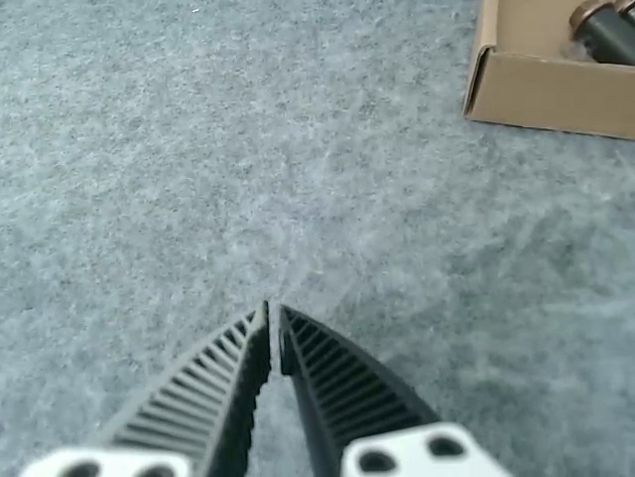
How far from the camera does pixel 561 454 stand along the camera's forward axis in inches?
6.10

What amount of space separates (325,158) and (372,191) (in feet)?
0.09

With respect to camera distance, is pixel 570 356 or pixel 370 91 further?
pixel 370 91

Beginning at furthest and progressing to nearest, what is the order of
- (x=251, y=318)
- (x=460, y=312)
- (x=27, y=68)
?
(x=27, y=68), (x=460, y=312), (x=251, y=318)

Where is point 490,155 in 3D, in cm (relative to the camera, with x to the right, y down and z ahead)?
(8.0, -4.0, 20.8)

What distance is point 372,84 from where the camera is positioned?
23.2 cm

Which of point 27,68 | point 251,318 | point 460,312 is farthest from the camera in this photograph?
point 27,68

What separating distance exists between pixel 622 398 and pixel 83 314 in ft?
0.70

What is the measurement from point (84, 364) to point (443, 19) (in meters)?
0.25

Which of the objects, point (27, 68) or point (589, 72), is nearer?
point (589, 72)

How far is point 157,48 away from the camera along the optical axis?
0.26 metres

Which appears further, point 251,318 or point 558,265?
point 558,265

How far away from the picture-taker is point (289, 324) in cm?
12.3

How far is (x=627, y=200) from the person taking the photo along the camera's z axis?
0.19m

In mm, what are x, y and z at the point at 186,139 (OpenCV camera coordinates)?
(-65, -51, 223)

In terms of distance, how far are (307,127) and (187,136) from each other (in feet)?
0.20

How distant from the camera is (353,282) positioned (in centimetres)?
18.8

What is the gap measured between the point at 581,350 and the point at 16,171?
27.1 cm

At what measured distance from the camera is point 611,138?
8.06 inches

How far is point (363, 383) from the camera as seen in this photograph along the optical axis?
0.10 m

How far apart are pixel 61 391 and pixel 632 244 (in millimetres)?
240

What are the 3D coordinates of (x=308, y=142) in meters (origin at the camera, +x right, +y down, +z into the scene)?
(-0.005, -0.048, 0.215)

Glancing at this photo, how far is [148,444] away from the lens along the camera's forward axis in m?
0.08
